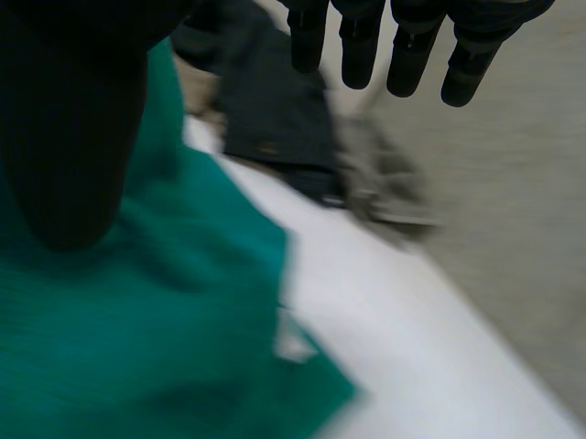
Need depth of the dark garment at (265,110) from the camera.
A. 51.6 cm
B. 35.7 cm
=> A.
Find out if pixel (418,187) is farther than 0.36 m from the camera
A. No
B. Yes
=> B.
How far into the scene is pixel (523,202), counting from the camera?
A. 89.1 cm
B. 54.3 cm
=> B.
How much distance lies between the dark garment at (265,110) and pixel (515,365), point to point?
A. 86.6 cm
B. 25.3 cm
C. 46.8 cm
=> C.
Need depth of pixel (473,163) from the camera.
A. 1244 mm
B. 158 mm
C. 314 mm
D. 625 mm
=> D.
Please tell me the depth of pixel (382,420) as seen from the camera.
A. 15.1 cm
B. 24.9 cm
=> B.
